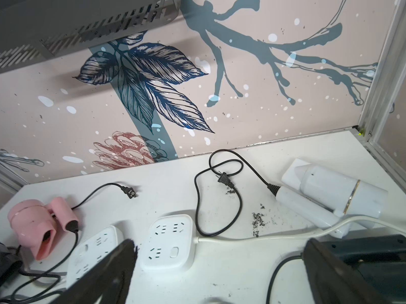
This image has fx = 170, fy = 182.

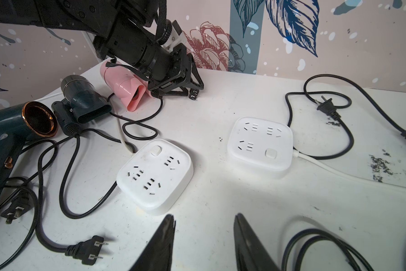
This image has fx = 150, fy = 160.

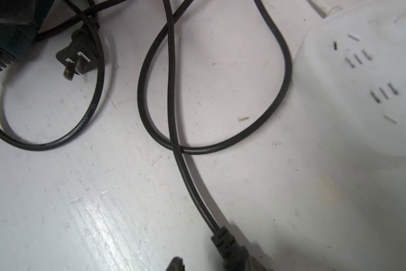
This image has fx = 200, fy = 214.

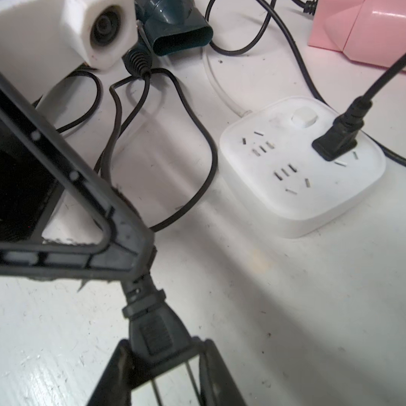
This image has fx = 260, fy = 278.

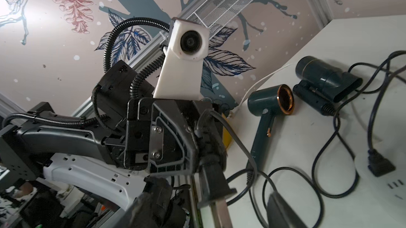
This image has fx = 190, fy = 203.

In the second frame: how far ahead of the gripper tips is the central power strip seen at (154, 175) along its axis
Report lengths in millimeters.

116 millimeters.

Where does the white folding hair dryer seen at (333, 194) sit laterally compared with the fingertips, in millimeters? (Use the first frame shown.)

196 millimeters to the right.

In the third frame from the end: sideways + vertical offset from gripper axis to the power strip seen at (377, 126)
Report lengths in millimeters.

90 millimeters to the right; 51 millimeters up.

